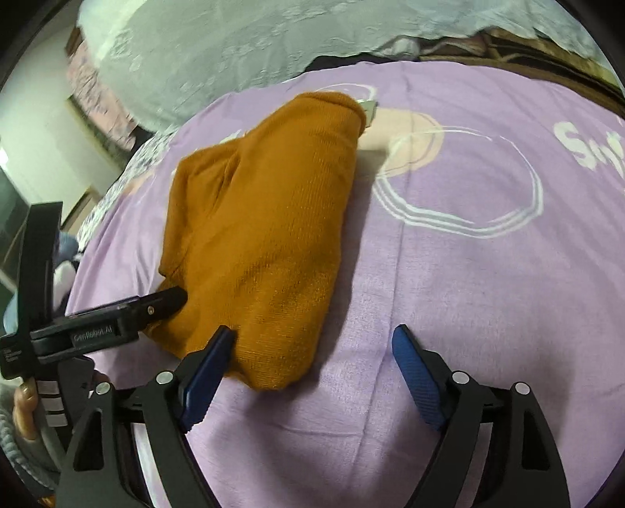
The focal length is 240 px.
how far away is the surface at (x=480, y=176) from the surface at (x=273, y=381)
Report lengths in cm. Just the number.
19.8
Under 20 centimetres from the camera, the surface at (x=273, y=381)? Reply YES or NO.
YES
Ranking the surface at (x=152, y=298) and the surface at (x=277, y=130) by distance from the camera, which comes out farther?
surface at (x=277, y=130)
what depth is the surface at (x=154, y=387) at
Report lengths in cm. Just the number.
6.1
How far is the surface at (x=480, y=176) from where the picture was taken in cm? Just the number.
14.5
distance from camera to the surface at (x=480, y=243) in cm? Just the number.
11.8
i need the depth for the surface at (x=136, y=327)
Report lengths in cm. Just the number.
10.1
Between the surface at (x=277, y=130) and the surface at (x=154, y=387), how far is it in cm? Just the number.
17.3
